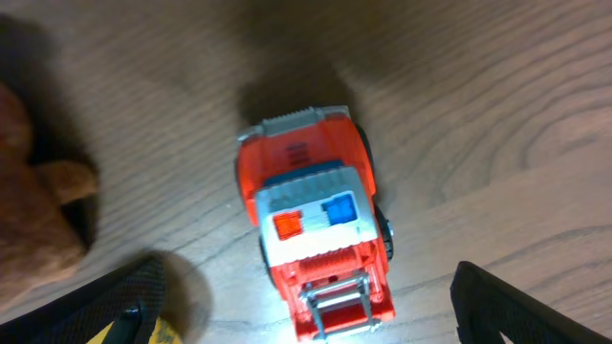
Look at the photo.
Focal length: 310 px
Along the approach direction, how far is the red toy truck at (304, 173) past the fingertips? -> Counting only the direction the gripper points, the red toy truck at (304, 173) is ahead of the jaw tips by 0.032 m.
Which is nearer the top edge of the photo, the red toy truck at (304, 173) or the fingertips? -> The red toy truck at (304, 173) is closer to the top edge than the fingertips.
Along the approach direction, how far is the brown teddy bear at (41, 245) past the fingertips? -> Counting only the direction the gripper points, the brown teddy bear at (41, 245) is ahead of the jaw tips by 0.040 m.
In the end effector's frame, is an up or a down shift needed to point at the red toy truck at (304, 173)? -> In the gripper frame, the vertical direction toward the red toy truck at (304, 173) is up.
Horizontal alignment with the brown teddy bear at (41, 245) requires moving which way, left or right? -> With respect to the fingers, the brown teddy bear at (41, 245) is located on the left.
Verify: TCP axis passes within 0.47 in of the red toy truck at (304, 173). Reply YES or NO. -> NO
